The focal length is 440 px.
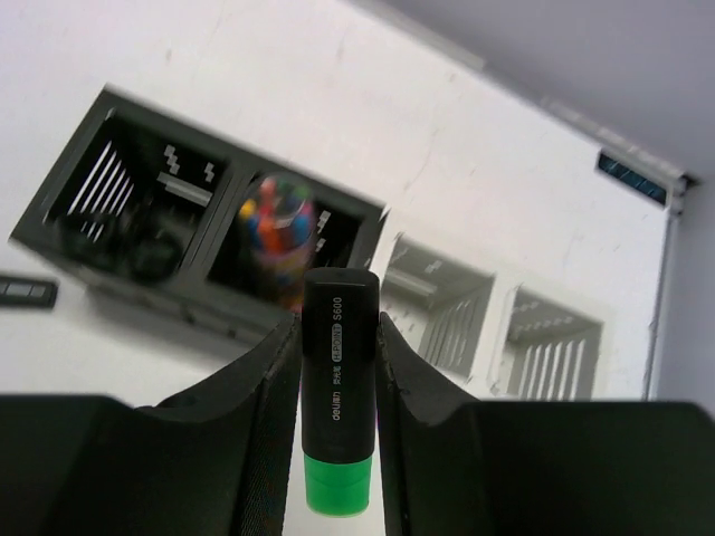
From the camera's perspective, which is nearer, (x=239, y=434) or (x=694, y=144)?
(x=239, y=434)

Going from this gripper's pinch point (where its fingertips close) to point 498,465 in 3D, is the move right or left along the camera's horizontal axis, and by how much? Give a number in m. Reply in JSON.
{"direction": "right", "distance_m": 0.017}

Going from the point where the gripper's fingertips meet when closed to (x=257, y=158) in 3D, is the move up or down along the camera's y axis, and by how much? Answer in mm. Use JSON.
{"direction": "up", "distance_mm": 90}

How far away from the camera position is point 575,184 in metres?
0.516

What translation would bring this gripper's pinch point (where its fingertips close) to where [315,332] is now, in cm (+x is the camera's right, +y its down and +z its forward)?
(-0.7, 0.2, -0.7)

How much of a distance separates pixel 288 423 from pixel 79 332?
0.985 ft

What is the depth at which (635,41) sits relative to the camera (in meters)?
0.457

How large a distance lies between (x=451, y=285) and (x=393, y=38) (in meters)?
0.325

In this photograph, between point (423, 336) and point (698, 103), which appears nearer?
point (423, 336)

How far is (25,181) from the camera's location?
0.358 meters

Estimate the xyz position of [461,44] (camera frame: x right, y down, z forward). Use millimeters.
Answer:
(128, -283, 532)

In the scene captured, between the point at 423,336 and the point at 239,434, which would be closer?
the point at 239,434

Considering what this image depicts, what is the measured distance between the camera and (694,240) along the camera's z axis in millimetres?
558

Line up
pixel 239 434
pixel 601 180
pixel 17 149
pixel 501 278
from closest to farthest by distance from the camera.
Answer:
pixel 239 434, pixel 501 278, pixel 17 149, pixel 601 180

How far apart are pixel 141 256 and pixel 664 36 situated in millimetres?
531

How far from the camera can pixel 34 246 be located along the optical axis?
0.768 ft

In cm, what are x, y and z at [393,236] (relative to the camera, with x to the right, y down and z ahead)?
(2.4, -2.5, 28.9)

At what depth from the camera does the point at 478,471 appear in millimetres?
38

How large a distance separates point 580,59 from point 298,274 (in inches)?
17.16

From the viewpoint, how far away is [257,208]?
252mm

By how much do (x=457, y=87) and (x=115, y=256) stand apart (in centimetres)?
41.6

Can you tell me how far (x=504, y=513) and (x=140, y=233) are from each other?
10.33 inches

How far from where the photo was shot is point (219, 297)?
0.252 m

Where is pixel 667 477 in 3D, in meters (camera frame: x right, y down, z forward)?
(0.022, 0.014, 0.031)

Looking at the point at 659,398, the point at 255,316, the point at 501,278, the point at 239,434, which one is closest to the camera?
the point at 239,434

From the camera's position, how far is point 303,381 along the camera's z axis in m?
0.150

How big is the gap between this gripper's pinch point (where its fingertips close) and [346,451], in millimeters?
44
